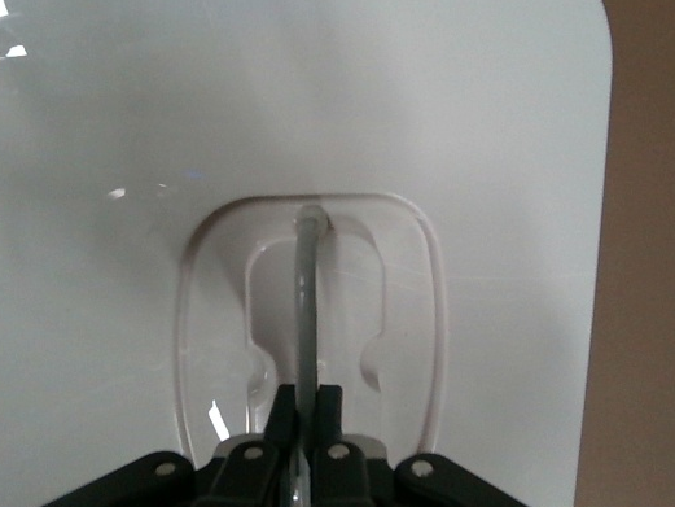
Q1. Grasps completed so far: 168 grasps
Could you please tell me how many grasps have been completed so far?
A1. 168 grasps

Q2. Which is nearer to the camera, would you say: the surface at (512, 256) or the handle seen at (306, 301)?
A2. The surface at (512, 256) and the handle seen at (306, 301) differ in depth, and the closer of them is the handle seen at (306, 301).

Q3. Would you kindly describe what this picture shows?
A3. A black gripper is positioned around a grey bar in front of a rounded recess in a glossy white surface, with a plain brown area to the right.

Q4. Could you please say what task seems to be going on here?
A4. Gripping a grey bar

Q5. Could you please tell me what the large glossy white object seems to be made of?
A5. Smooth plastic, it seems

Q6. Say how far the surface at (512, 256) is from the handle seen at (306, 301).
A6. The actual distance between the surface at (512, 256) and the handle seen at (306, 301) is close to 10.0 centimeters.

Q7. In the actual world, the surface at (367, 278) is how far from the surface at (537, 110)?
A7. Between the surface at (367, 278) and the surface at (537, 110), the distance is 9.7 centimeters.

